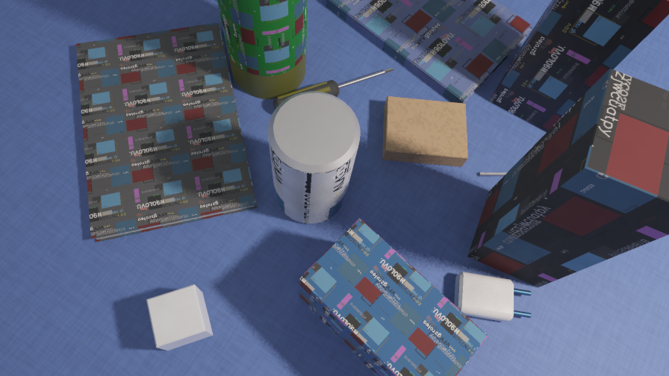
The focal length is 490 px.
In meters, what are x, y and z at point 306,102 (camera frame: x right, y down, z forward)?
(-0.020, -0.062, 0.351)

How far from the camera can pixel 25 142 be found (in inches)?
17.91

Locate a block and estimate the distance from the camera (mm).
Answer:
(179, 318), 370 mm

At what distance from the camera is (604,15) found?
0.36 m

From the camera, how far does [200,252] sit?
1.403 ft

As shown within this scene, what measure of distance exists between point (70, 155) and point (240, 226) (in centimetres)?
17.4

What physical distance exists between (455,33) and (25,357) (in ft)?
1.64

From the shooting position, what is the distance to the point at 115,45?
48.9cm

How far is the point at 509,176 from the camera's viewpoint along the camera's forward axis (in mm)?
415

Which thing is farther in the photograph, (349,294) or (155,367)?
(155,367)

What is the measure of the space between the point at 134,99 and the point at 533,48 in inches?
14.57

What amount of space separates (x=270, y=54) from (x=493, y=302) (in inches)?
11.26

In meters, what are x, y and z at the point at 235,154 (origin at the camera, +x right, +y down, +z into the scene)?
(-0.092, -0.032, 0.454)

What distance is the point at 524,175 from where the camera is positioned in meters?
0.37

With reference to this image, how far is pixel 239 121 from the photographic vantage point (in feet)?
1.53

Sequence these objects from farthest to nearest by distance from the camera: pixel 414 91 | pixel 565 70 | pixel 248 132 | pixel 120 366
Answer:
pixel 414 91 → pixel 248 132 → pixel 565 70 → pixel 120 366

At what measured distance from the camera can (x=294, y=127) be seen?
34.3cm

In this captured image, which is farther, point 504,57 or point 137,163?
point 504,57

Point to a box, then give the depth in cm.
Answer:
(583, 186), 27.7 cm
